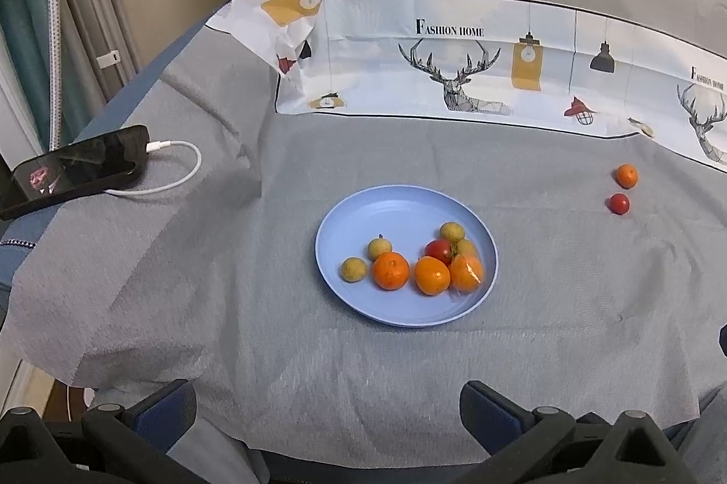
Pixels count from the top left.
which one is more distant the phone near (x=110, y=161) or the red tomato near (x=440, y=247)
Answer:
red tomato
How wide is the light blue plate from the gripper's point of view? (Unit: mm) Number only.
Answer:
196
What's the distance to the light blue plate from the camera position? (Unit: mm) Number only.
Answer:
470
